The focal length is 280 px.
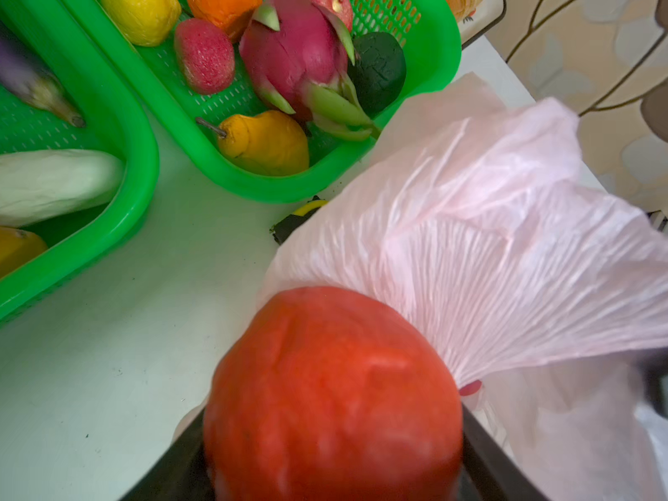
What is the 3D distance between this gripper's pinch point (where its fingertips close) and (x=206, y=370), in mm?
189

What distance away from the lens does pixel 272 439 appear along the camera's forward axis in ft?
0.184

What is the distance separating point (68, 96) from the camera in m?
0.236

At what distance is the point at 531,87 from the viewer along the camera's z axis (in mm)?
460

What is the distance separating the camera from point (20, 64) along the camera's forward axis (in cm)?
21.8

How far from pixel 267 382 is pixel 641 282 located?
0.100 m

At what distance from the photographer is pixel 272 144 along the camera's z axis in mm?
220

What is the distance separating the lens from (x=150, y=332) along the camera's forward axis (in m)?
0.237

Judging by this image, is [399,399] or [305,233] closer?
[399,399]

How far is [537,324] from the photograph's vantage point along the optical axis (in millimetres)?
85

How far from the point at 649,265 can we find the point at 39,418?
35.4 centimetres

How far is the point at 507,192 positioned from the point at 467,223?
0.012 m

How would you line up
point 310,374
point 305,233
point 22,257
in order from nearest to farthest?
1. point 310,374
2. point 305,233
3. point 22,257

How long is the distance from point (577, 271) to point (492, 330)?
28mm

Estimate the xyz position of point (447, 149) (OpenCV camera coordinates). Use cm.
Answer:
(3.1, -2.6, 7.6)

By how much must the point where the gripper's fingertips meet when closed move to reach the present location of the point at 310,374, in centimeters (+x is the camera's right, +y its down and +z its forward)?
(-0.5, -2.5, -3.3)

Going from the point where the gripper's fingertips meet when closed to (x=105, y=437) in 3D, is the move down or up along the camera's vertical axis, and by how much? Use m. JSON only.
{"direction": "down", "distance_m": 0.085}

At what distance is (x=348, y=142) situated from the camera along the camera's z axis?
0.206 meters

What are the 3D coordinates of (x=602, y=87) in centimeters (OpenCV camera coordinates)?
(38.4, -21.9, 39.7)

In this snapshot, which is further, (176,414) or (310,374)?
(176,414)

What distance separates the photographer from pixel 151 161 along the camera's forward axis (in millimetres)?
171

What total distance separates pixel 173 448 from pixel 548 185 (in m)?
0.111

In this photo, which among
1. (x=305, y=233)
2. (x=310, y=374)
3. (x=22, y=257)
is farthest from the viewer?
(x=22, y=257)

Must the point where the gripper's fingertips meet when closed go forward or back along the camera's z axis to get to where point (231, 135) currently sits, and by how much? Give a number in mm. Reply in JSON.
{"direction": "forward", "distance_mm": 107}

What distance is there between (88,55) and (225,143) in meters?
0.088

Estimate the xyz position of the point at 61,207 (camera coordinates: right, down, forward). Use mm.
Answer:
(-200, -29, 205)
